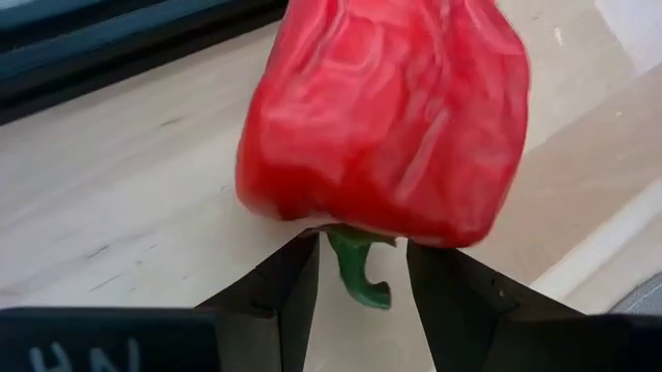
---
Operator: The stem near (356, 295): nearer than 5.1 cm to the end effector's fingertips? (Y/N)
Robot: Y
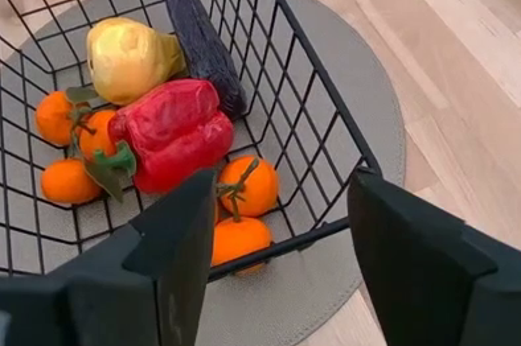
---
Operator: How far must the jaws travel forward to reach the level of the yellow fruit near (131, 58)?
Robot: Approx. 22.0 cm.
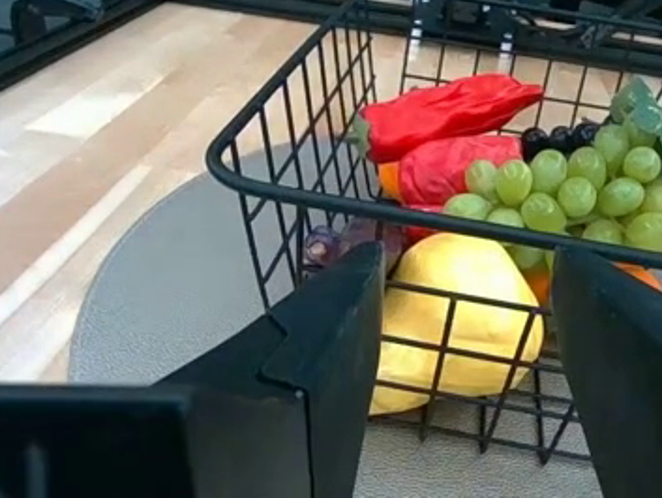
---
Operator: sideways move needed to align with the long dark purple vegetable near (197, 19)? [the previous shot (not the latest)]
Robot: Roughly 5.0 cm left.
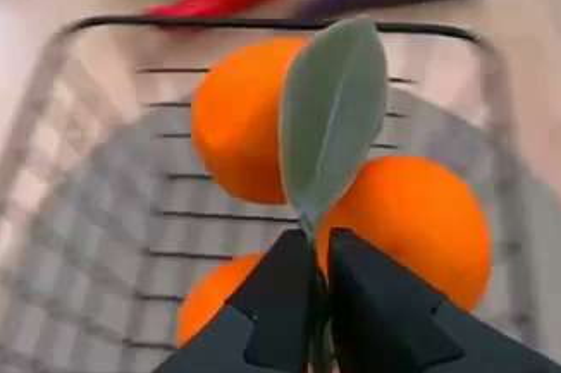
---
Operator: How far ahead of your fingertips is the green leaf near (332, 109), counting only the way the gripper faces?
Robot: Close to 0.7 cm.
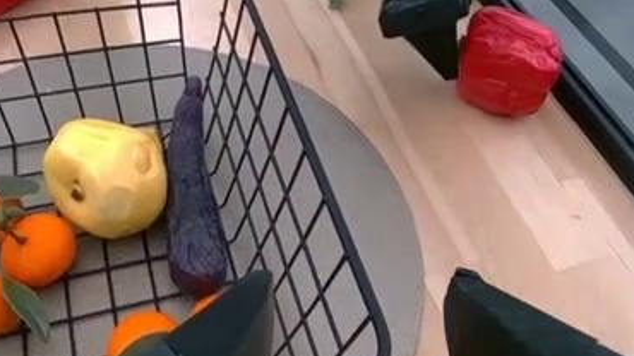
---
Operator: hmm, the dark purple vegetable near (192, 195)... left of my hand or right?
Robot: From what I can see, left.
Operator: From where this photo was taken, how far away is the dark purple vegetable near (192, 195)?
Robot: Maybe 33.6 cm.
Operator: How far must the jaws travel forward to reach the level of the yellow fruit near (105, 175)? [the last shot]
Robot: About 20.4 cm, forward only.
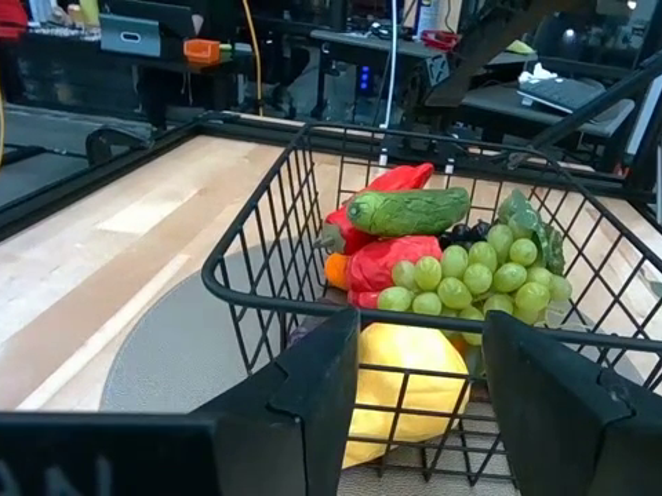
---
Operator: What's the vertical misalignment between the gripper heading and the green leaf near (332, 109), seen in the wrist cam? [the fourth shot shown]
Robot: Offset is 2.8 cm up.
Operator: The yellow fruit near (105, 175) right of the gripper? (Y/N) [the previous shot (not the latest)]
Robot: N
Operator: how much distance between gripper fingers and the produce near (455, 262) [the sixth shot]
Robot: I'd put it at 19.2 cm.
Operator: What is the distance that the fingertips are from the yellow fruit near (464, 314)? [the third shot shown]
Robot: The gap is 14.2 cm.
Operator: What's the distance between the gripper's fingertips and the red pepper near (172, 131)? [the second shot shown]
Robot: Something like 18.9 cm.
